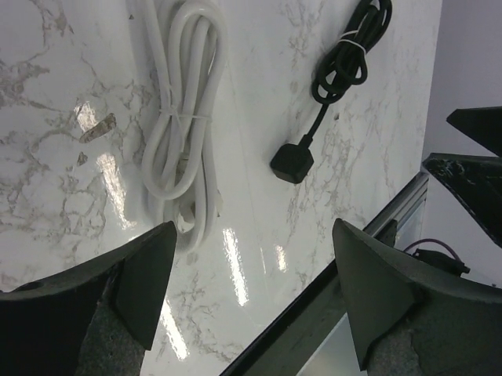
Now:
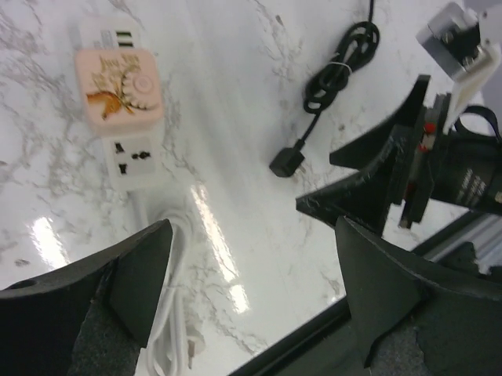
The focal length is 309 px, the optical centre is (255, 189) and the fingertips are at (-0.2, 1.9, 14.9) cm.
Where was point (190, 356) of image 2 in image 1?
out of view
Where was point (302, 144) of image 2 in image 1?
[309, 141]
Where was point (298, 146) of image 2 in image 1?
[304, 144]
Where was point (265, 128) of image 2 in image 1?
[271, 116]
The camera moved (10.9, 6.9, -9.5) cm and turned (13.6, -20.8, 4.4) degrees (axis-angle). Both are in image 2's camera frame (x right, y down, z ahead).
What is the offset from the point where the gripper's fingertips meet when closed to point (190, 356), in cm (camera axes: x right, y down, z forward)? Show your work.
Match in image 1: out of view, so can't triangulate
Depth by eye ~ 32.5 cm
Right of the camera ~ -6.9 cm
Down from the camera ~ 17.9 cm
Offset = (right, down, depth) - fingertips = (-6.9, 17.9, 32.5) - (-0.2, 1.9, 14.9) = (-6.7, 16.0, 17.6) cm
Between the fingers? no
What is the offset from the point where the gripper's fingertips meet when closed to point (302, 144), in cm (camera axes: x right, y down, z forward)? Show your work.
Match in image 1: (309, 141)
Lens distortion: small
With the camera's turn undone = (309, 141) rotated by (-13.6, 20.8, -4.4) degrees = (436, 205)
Parallax in x = 436 - 302 = 134 px
Pixels from centre = 436 - 255 = 181 px
Depth = (focal length * move right - pixels from centre * move ahead) / parallax = (309 * 10.9 - 181 * (-9.5)) / 134 = (3368.1 - (-1719.5)) / 134 = 5087.6 / 134 = 38.0 cm
Right of the camera = (x - centre x) * depth / focal length = (302 - 255) * 38.0 / 309 = 5.8 cm
Down from the camera = (y - centre y) * depth / focal length = (144 - 189) * 38.0 / 309 = -5.5 cm
Offset = (right, down, depth) - fingertips = (5.8, -5.5, 38.0) - (-0.2, 1.9, 14.9) = (6.0, -7.4, 23.1) cm
Between the fingers? no
